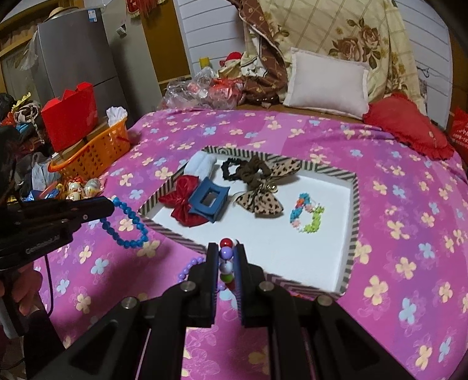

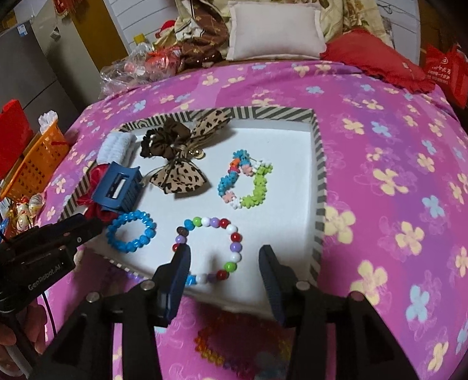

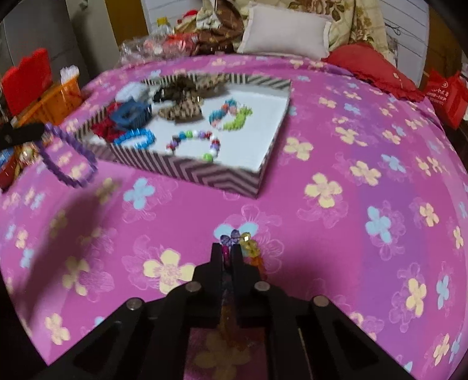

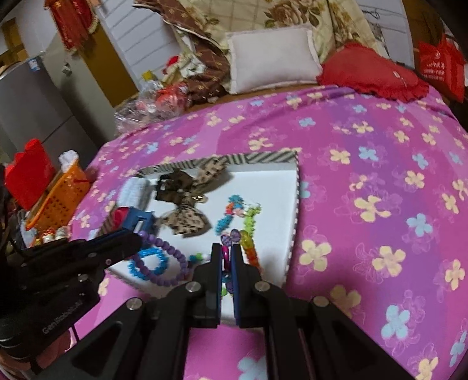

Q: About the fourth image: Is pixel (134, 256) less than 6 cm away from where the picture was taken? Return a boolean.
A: False
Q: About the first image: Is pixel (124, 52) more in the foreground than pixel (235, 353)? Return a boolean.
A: False
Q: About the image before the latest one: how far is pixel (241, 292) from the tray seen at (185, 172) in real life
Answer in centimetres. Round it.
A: roughly 13 cm
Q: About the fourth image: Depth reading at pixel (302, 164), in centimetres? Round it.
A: 28 cm, roughly.
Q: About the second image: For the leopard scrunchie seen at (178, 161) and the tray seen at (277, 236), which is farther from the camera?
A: My answer is the leopard scrunchie.
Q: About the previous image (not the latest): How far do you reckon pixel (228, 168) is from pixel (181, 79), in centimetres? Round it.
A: I'd say 24 cm.
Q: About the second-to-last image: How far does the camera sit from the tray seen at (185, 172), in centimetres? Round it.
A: Around 17 cm.
